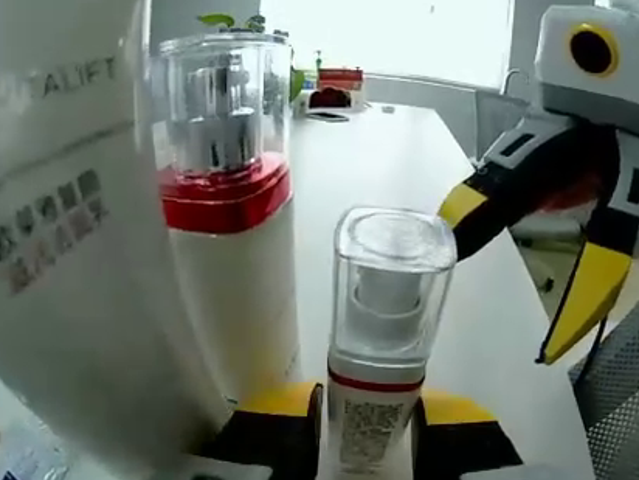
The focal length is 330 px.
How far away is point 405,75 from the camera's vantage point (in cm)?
203.8

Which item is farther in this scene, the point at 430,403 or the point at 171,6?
the point at 171,6

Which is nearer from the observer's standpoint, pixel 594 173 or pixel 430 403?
pixel 430 403

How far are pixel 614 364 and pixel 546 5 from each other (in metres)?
2.554

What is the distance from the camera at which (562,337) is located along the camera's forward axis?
0.288ft

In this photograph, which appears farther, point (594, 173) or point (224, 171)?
point (594, 173)

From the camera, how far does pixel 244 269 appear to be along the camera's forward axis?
0.282 ft

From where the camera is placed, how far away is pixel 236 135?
3.21 inches

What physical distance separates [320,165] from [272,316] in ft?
1.530

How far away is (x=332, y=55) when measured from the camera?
2.088m

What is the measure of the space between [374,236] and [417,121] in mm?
1166

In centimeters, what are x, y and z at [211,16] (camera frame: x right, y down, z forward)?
(-32.9, -63.4, 74.7)

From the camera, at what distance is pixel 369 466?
118 millimetres

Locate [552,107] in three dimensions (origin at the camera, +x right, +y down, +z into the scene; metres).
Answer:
(0.132, -0.078, 0.143)

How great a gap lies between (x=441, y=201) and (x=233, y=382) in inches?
15.11

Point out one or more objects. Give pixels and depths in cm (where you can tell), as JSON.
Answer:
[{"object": "big white tube", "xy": [24, 184]}, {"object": "small bottle", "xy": [379, 339], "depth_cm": 7.4}, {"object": "taller white bottle", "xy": [228, 230], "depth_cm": 8.0}, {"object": "white table", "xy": [390, 151], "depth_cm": 65.4}]

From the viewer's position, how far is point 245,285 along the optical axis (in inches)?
3.48

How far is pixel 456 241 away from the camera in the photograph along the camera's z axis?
133mm
